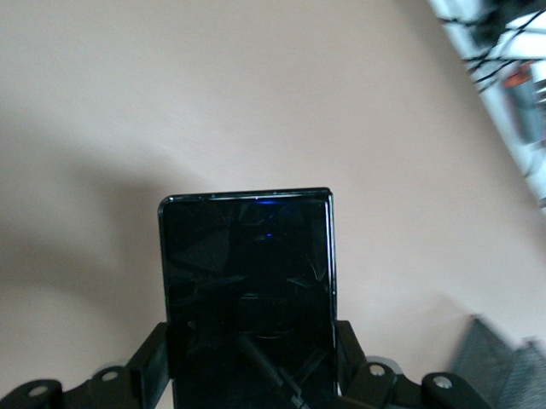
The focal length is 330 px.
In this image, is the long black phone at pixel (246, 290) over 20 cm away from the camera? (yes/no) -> no
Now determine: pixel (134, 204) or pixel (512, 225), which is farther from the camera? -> pixel (512, 225)
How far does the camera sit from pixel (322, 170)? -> around 28.9 cm
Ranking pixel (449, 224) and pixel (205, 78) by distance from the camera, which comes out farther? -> pixel (449, 224)
